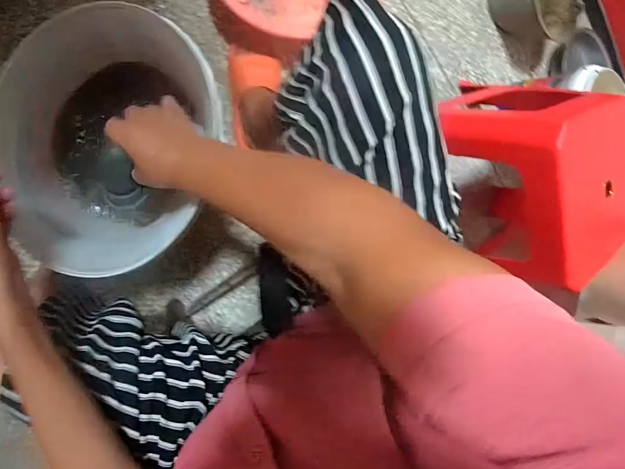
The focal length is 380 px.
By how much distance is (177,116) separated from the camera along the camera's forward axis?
0.37 metres

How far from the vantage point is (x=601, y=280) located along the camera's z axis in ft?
1.74

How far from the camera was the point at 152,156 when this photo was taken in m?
0.35

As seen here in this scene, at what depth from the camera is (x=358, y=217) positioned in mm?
226

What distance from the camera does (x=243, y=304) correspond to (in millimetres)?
798

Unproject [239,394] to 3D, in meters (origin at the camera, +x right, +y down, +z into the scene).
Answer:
(-0.055, 0.108, 0.240)

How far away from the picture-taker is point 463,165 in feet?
3.12

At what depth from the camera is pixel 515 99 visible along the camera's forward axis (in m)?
0.64

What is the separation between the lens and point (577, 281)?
48.5cm

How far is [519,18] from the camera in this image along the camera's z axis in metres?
0.87
